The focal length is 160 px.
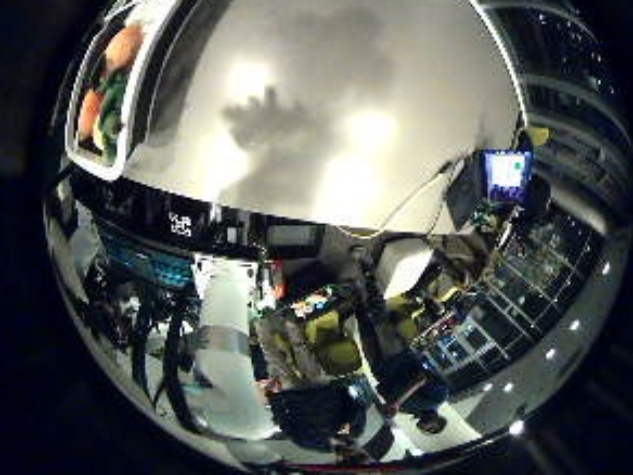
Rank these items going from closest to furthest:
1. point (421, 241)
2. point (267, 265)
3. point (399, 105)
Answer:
1. point (399, 105)
2. point (267, 265)
3. point (421, 241)

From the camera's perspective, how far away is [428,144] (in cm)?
32.4

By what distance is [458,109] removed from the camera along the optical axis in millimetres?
267

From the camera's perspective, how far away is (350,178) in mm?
337

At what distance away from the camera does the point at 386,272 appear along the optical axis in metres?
1.526

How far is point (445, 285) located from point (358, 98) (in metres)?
3.459

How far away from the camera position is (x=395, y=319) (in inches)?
95.51

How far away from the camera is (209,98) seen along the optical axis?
17.9 cm

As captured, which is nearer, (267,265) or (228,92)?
(228,92)

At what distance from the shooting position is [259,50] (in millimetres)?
143

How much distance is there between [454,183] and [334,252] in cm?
111.8

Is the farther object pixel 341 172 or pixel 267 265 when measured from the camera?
pixel 267 265

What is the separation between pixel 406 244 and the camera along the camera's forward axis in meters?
1.500

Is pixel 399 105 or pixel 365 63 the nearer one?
pixel 365 63

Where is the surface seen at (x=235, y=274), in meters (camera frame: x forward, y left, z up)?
(0.340, 0.172, -0.085)

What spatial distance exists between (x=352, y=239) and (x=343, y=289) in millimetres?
429

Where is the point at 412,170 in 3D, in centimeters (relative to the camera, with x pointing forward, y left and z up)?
(36.5, -26.1, 17.0)

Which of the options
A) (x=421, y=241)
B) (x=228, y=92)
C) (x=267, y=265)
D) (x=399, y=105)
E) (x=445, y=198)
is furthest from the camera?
(x=421, y=241)

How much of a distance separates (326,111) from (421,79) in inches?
10.53

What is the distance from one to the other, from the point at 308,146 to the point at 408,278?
173.1cm

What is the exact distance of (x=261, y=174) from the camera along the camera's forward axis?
0.944 ft

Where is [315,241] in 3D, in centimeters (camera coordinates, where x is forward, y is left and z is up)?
(126.4, 0.9, -3.5)

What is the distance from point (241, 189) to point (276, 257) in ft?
3.006
